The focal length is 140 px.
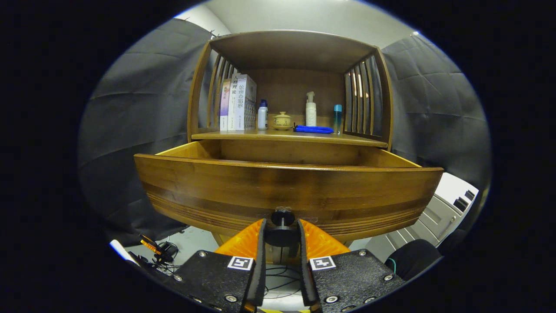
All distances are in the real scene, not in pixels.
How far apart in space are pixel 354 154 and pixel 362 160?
1.44 inches

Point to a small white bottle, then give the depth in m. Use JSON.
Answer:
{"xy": [263, 115], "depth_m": 0.515}

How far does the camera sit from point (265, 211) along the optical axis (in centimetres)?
16.1

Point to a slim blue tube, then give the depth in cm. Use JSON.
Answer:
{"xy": [337, 118], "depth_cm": 53.6}

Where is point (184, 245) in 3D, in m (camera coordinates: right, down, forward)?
(-0.609, 0.600, 0.572)

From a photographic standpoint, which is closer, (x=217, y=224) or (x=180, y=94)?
(x=217, y=224)

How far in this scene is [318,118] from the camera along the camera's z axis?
2.055 ft

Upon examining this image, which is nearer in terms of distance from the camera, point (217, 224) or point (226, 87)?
point (217, 224)

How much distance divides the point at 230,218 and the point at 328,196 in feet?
0.430

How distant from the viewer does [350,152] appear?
16.31 inches

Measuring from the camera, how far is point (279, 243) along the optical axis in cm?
12.4

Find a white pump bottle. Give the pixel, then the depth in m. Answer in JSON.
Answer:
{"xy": [310, 110], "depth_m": 0.537}

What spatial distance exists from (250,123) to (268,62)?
0.341 metres

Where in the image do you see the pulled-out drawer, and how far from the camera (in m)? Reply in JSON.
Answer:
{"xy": [286, 187], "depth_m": 0.150}

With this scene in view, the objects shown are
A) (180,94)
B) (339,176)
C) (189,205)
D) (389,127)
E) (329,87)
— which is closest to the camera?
(339,176)

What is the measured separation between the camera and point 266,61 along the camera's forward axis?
1.529ft

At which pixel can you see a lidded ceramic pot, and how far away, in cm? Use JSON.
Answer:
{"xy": [282, 121], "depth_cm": 52.1}

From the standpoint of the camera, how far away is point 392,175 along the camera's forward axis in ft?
0.455

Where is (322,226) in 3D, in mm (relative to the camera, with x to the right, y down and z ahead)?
(54, 97, 164)

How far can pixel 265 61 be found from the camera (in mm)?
466

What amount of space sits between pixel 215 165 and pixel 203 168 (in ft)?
0.060

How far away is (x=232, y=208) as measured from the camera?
163 millimetres
